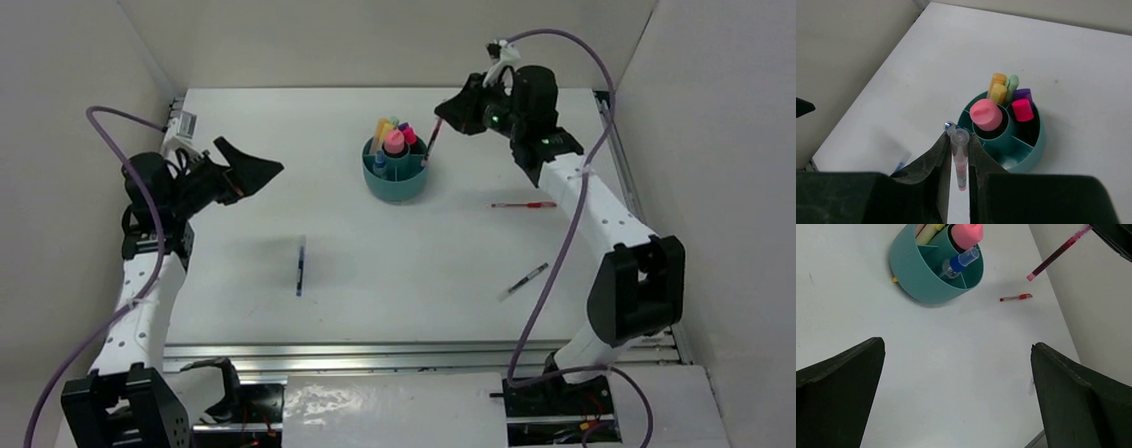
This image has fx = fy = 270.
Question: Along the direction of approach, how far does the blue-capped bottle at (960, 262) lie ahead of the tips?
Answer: 8.6 in

